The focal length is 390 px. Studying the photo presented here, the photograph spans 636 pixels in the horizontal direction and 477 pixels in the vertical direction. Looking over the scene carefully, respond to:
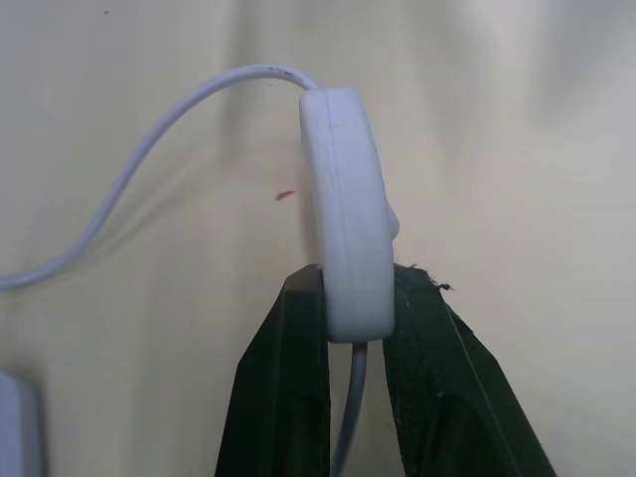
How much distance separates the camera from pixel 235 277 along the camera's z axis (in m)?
0.133

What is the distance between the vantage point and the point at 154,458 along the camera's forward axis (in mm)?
112

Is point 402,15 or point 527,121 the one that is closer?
point 527,121

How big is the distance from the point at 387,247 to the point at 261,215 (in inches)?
2.98

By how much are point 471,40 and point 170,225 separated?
0.144 meters

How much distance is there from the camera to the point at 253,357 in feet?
0.220

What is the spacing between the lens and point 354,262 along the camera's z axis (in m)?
0.073

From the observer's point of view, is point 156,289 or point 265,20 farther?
point 265,20

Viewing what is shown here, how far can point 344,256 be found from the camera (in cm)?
7.3

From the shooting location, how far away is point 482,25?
0.166m

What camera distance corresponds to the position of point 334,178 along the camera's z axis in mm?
76

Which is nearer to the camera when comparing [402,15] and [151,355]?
[151,355]

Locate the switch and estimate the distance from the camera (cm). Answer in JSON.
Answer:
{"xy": [347, 239], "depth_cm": 7.4}

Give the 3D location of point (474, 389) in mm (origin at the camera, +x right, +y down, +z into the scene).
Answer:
(24, 23, 60)

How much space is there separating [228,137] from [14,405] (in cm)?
11.4

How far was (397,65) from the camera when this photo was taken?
6.40 inches

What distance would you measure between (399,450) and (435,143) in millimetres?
103

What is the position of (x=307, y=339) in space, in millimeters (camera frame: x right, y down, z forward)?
(-2, 17, 66)
